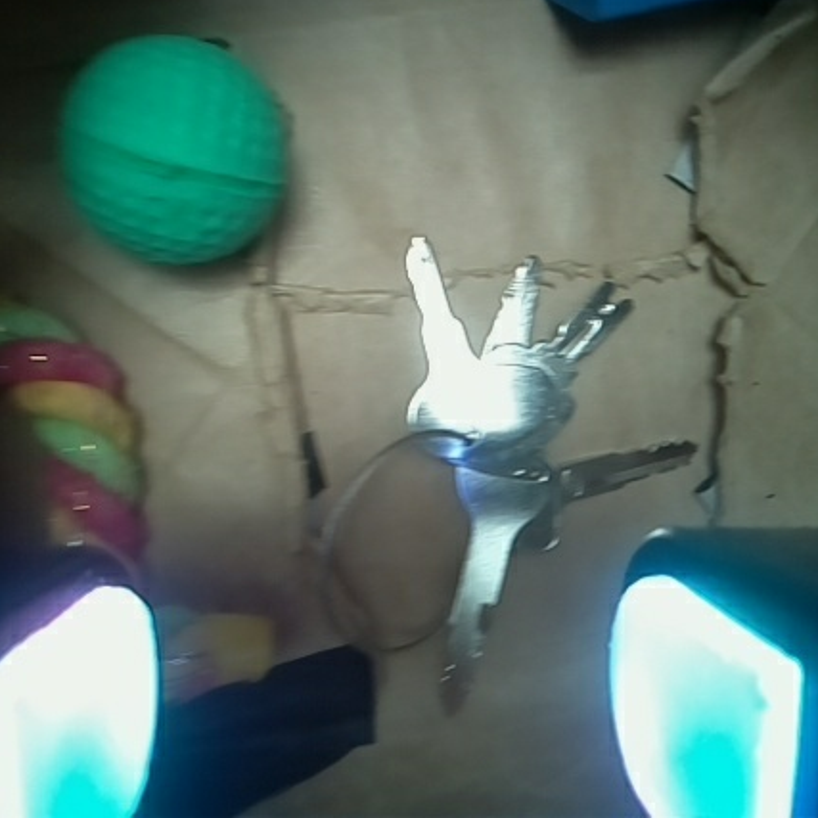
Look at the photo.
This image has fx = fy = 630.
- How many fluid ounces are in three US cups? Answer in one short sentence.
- Three US cups are 24 US fluid ounces.
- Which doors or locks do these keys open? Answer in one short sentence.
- I can't tell from the photo what the keys open.
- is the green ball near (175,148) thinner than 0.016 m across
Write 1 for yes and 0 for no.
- 0
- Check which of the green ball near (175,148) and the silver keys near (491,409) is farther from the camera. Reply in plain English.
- Comparing the green ball near (175,148) with the silver keys near (491,409), the object at greater depth is the silver keys.
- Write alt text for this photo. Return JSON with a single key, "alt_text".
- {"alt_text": "A bunch of metal keys on a ring lies on torn brown cardboard near a green ball, with the gripper's fingers at the bottom edge."}
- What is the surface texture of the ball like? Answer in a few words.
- Dimpled, with a seam line
